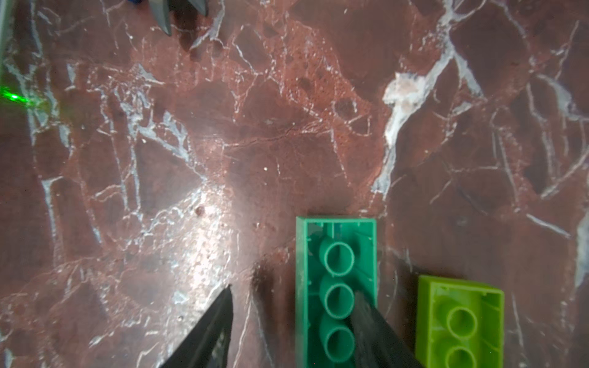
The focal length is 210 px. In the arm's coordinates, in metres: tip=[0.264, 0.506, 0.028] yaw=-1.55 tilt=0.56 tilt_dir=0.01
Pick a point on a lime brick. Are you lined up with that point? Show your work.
Lime brick: pixel (459, 322)
Going straight down, the gripper lands at: (290, 285)
Gap right in the image ~ 0.080 m
Gap up in the image ~ -0.011 m
Image right, in the arm's axes = (cos(yaw), sin(yaw)) = (cos(-1.55), sin(-1.55)) = (0.021, -1.000)
Image up, in the arm's axes = (-sin(yaw), cos(yaw)) = (1.000, 0.021)
Move = gap right * image right + gap up * image up = 0.080 * (0.021, -1.000) + (-0.011) * (1.000, 0.021) = (-0.009, -0.080) m
Goal = tip + move = (0.264, 0.506) + (-0.009, -0.080) = (0.255, 0.426) m
Length of the move = sqrt((-0.009)**2 + (-0.080)**2) = 0.081 m
Lined up (within 0.02 m)? 0.081 >= 0.02, so no
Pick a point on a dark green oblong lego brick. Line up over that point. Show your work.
Dark green oblong lego brick: pixel (334, 286)
Going straight down, the gripper lands at: (290, 285)
Gap right in the image ~ 0.018 m
Gap up in the image ~ 0.010 m
Image right, in the arm's axes = (cos(yaw), sin(yaw)) = (cos(-1.55), sin(-1.55)) = (0.021, -1.000)
Image up, in the arm's axes = (-sin(yaw), cos(yaw)) = (1.000, 0.021)
Move = gap right * image right + gap up * image up = 0.018 * (0.021, -1.000) + 0.010 * (1.000, 0.021) = (0.010, -0.018) m
Goal = tip + move = (0.264, 0.506) + (0.010, -0.018) = (0.274, 0.488) m
Length of the move = sqrt(0.010**2 + (-0.018)**2) = 0.021 m
Lined up already (within 0.02 m)? 0.021 >= 0.02, so no
